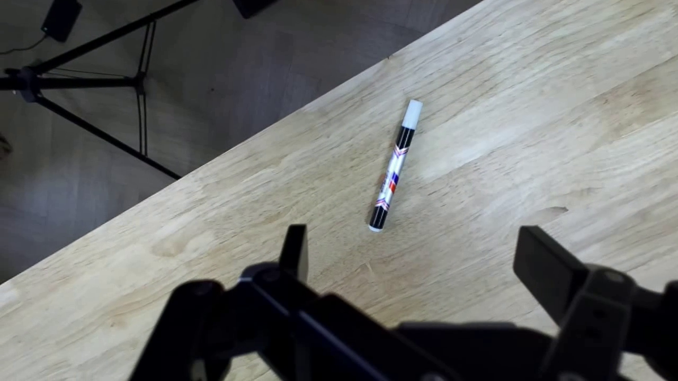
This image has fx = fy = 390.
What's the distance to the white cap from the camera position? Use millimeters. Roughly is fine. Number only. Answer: 395
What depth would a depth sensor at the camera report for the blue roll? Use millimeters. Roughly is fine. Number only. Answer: Not found
